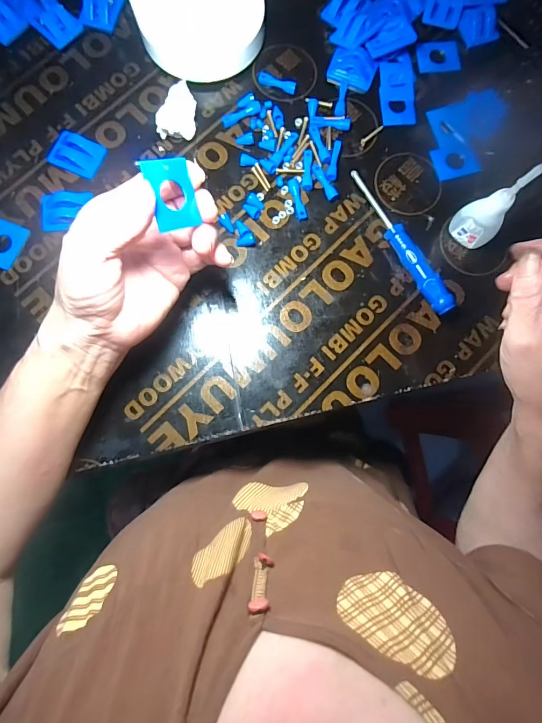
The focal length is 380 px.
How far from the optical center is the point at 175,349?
0.327 meters

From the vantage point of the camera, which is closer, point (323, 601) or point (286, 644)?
point (286, 644)

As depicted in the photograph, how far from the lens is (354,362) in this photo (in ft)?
1.085

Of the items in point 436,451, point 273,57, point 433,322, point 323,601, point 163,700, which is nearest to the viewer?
point 163,700

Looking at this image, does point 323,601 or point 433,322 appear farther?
point 433,322

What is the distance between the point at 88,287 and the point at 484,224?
0.306 metres

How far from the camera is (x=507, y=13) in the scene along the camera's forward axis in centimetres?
38.7

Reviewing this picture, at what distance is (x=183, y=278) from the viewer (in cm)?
28.9

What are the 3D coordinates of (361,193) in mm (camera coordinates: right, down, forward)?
(84, -156, 351)

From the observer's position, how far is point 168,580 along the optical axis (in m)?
0.228

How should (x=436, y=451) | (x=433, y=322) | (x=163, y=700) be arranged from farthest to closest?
(x=436, y=451) → (x=433, y=322) → (x=163, y=700)

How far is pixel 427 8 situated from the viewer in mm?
381

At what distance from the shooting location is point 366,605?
210mm

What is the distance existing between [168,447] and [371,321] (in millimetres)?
206

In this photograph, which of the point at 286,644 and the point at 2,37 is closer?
the point at 286,644

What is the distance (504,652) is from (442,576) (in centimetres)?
4.4

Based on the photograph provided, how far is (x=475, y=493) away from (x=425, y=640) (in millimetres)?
197

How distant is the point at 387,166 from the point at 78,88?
30.7 centimetres

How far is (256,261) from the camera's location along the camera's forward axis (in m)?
0.343

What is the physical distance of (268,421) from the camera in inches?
12.63

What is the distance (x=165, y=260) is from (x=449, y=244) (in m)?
0.255

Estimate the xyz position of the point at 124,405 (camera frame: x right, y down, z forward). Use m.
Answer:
(-0.123, 0.037, 0.318)

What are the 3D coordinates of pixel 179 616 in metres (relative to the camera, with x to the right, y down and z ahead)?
(-0.050, 0.138, 0.206)
